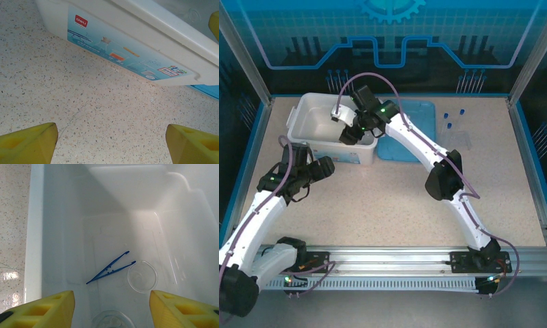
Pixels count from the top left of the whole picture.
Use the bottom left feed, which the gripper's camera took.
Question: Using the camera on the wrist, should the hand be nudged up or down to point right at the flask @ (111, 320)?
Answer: down

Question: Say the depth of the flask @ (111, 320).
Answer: 238 millimeters

